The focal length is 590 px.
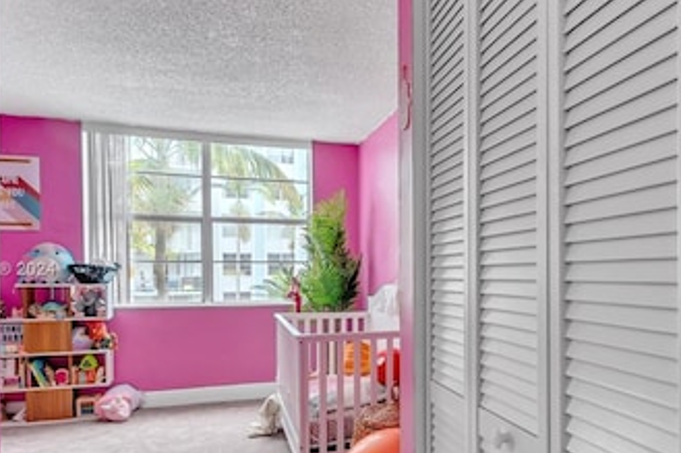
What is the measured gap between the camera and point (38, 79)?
4.27 metres

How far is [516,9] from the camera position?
1.05 metres

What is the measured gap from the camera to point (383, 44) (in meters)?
3.33

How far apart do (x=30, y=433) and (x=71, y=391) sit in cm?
45

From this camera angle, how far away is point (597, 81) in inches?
31.5

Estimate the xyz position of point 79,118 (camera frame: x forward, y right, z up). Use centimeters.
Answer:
(531, -202, 84)

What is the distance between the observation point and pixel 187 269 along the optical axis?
221 inches

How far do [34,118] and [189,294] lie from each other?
183 centimetres

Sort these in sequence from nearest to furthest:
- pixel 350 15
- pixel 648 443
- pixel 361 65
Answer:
pixel 648 443 < pixel 350 15 < pixel 361 65

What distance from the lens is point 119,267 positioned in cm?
540

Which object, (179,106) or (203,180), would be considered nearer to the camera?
(179,106)

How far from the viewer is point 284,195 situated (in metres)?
5.84

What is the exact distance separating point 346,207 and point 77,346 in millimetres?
2512

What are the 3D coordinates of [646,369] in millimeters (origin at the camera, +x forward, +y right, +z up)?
(670, 386, -180)

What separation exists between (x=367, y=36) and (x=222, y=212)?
114 inches

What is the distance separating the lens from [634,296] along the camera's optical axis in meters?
0.70

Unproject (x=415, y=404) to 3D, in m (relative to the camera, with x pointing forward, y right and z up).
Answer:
(1.53, 0.20, -0.48)

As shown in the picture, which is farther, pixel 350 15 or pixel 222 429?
pixel 222 429

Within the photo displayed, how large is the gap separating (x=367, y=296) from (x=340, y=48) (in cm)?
269

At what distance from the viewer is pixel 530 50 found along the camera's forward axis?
990 millimetres

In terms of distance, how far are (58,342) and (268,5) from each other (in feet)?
11.2

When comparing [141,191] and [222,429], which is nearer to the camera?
[222,429]

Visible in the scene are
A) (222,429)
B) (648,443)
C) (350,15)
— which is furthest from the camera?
(222,429)
